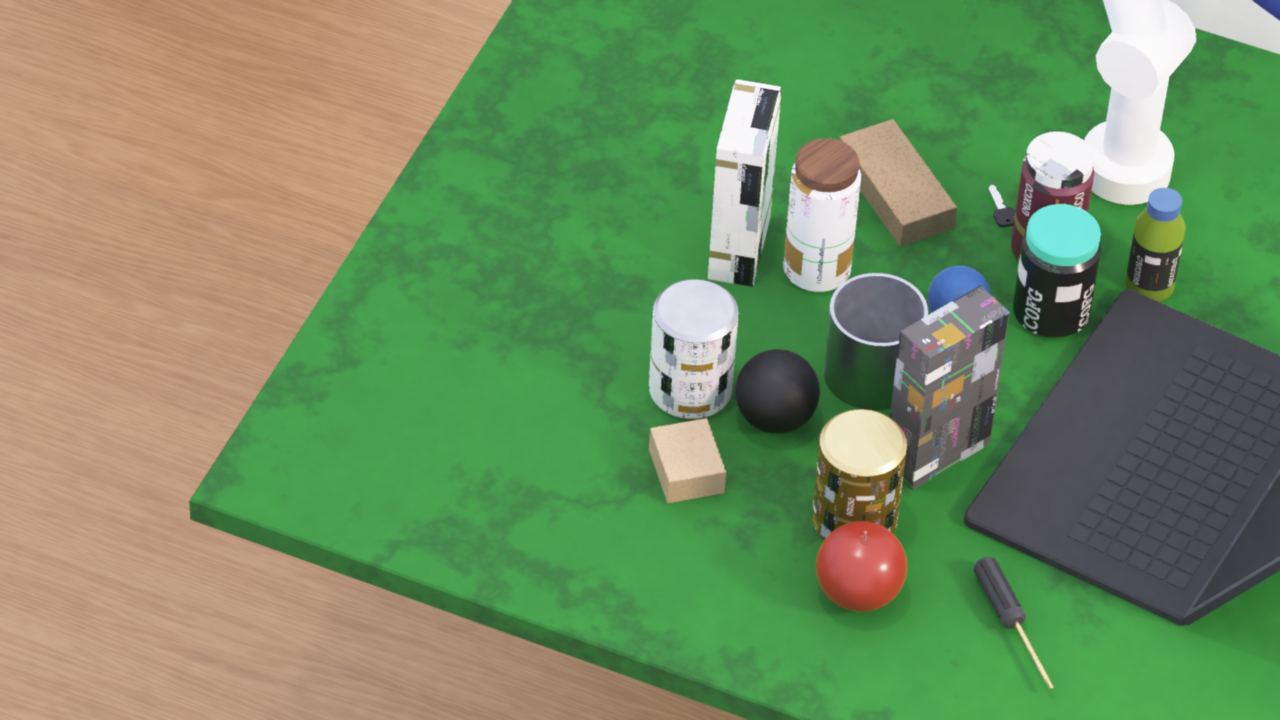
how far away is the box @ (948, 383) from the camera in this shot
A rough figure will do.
about 3.8 metres
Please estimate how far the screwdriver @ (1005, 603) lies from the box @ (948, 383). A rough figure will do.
about 0.2 metres
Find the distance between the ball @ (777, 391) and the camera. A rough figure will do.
about 3.8 metres
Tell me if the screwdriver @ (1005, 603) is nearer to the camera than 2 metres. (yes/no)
no
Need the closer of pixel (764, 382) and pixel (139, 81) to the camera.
pixel (764, 382)
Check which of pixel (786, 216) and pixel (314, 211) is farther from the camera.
pixel (314, 211)
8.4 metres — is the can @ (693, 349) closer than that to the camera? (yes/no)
yes
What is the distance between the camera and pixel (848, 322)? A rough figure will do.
about 3.9 metres
